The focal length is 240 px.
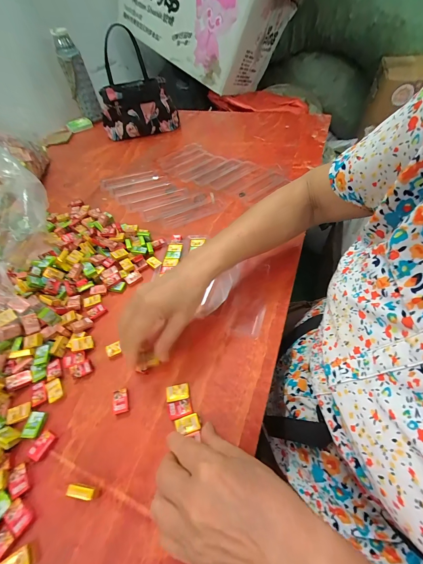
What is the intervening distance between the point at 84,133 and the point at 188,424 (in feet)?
3.02

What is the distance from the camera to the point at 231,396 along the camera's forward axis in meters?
0.28

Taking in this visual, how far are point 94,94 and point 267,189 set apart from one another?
2.361 feet

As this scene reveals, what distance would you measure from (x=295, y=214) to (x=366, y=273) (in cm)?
13.3

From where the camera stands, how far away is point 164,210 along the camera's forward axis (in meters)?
0.50

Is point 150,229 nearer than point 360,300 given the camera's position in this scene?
No

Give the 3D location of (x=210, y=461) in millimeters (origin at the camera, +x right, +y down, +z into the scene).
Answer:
(-1, 136, 183)

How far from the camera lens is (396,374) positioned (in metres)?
0.18

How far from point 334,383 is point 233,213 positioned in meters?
0.35

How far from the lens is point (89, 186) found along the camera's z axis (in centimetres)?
58.4

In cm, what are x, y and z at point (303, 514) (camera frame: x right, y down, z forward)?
(6.3, 16.0, 16.6)

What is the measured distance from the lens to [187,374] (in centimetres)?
30.1

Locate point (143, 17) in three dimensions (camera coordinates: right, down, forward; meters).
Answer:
(-0.239, -0.925, 0.829)

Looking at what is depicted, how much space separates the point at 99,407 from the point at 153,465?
0.09m

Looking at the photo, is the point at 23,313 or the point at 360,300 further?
the point at 23,313

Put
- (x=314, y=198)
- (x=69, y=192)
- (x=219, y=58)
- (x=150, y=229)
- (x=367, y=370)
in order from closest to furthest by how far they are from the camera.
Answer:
(x=367, y=370), (x=314, y=198), (x=150, y=229), (x=69, y=192), (x=219, y=58)

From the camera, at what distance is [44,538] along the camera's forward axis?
0.722 ft

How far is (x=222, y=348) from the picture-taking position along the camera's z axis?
0.32 metres

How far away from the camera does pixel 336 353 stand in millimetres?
239

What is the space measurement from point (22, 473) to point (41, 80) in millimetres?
1281

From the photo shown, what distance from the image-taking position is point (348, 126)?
1.13 metres

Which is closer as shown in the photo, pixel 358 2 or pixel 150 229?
pixel 150 229

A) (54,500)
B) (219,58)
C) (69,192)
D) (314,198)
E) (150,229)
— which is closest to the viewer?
(54,500)
